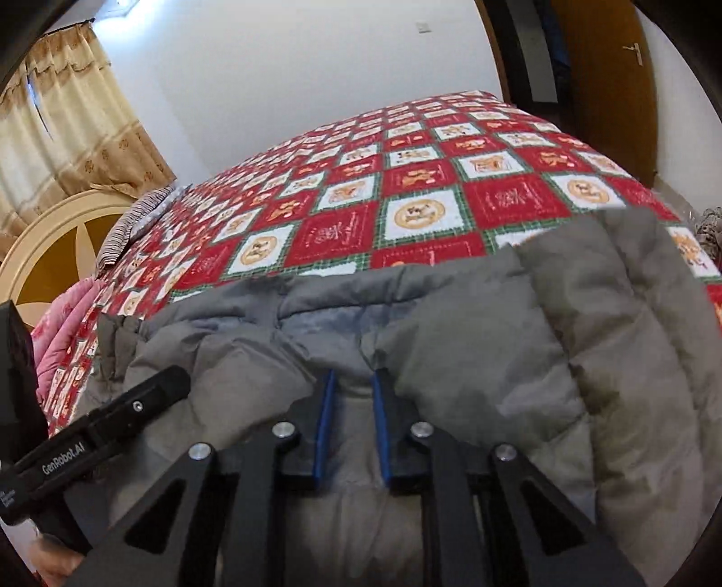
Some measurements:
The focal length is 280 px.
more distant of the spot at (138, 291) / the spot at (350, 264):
The spot at (138, 291)
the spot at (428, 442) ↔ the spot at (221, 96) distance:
2.374 metres
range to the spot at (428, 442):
0.069 metres
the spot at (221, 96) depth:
1.468 metres
